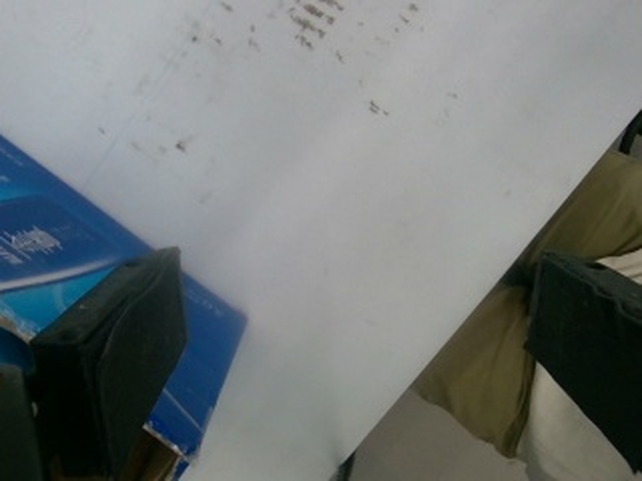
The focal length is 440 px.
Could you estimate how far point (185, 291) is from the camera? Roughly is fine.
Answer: 12 inches
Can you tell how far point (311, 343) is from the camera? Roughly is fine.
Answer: 14 inches
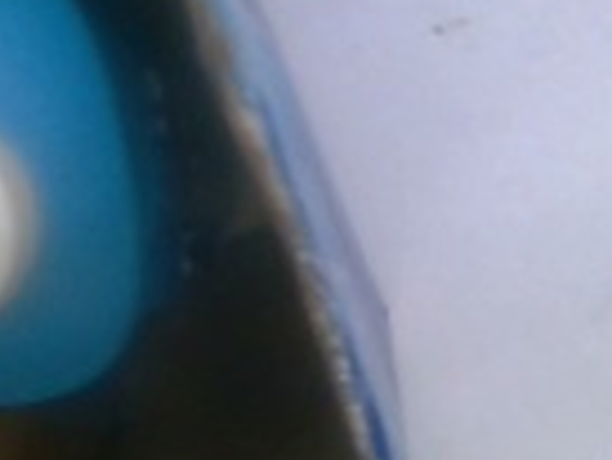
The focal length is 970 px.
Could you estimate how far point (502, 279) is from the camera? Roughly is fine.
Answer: 13 inches
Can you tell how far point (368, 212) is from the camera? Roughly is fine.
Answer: 13 inches
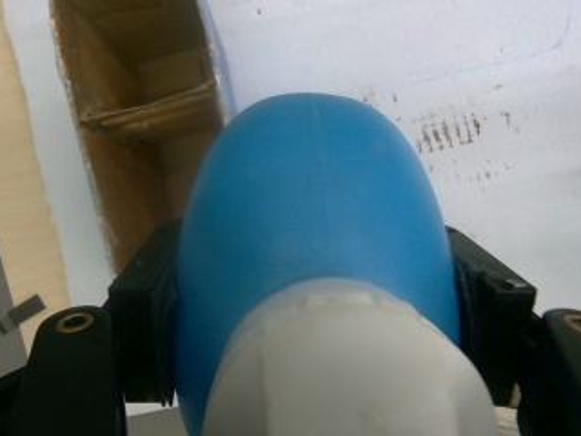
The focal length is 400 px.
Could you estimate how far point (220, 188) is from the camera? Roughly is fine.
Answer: 3 inches
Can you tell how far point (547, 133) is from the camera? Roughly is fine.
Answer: 18 inches
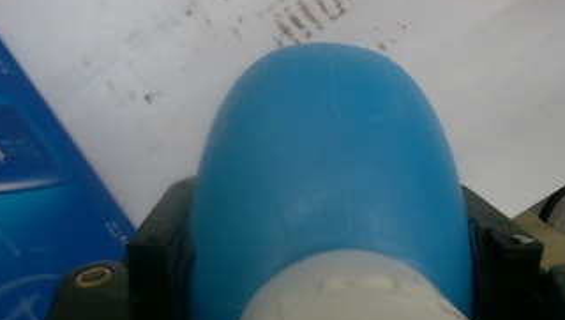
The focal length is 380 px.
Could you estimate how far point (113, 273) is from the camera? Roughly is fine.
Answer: 3 inches
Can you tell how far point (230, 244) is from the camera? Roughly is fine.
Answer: 3 inches
